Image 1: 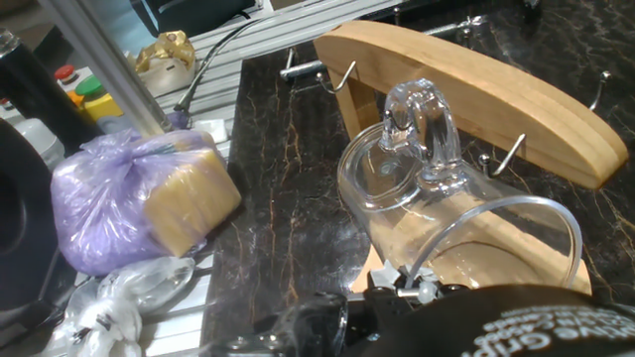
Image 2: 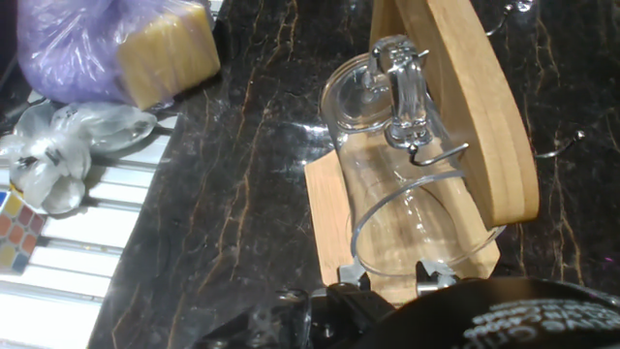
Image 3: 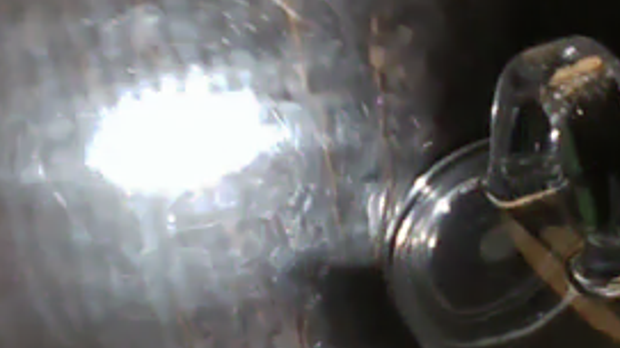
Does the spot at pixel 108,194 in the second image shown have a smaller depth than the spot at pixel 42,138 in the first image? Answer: yes
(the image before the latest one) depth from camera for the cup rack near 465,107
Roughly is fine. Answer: about 189 millimetres
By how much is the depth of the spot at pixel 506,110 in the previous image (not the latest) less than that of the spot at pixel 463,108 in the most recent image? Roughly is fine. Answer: 150 millimetres
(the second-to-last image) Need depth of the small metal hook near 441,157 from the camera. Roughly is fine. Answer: about 197 millimetres
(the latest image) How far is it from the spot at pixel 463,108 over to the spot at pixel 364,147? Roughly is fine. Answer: about 34 millimetres
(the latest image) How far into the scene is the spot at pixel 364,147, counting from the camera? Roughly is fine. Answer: about 336 millimetres
